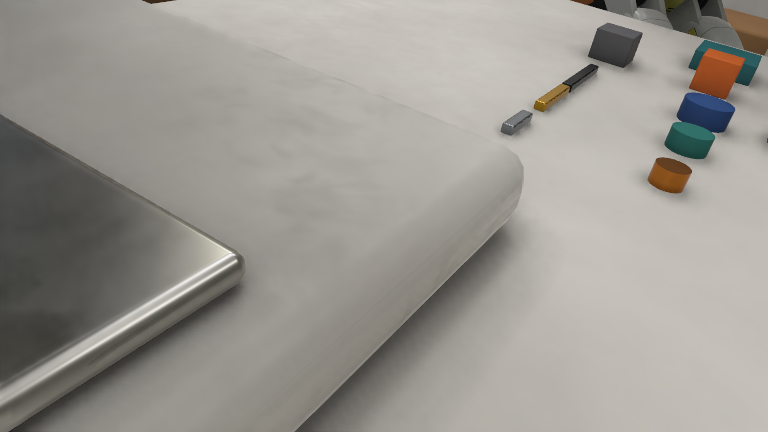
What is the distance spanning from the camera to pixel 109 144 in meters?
0.32

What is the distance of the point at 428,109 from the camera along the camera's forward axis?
58.4 centimetres

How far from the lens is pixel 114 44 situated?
433 millimetres

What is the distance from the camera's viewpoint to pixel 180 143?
329 mm

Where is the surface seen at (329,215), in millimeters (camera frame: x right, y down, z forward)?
(-26, 0, 293)

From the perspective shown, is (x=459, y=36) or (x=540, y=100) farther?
(x=459, y=36)

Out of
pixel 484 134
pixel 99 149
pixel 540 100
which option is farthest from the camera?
pixel 540 100

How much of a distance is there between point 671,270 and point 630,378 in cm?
12.4

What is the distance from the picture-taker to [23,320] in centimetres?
18.9

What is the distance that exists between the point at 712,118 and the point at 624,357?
422mm

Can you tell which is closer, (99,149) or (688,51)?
(99,149)

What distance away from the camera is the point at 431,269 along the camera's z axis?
30.4cm

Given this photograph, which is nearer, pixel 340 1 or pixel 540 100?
pixel 540 100

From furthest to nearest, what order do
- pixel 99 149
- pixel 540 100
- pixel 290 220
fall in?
pixel 540 100
pixel 99 149
pixel 290 220

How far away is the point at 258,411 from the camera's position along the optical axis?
0.687ft

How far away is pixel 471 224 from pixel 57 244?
20.1 centimetres

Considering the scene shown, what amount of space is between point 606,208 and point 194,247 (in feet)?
1.12

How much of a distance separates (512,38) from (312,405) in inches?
28.15

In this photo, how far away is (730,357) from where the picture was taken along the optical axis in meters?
0.35

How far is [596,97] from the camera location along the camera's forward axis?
0.69 metres

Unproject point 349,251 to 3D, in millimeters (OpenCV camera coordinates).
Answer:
(-15, 16, 272)

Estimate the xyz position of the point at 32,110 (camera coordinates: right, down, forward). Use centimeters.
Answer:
(-19.0, -5.7, 33.4)

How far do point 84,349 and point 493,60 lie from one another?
64.7 centimetres
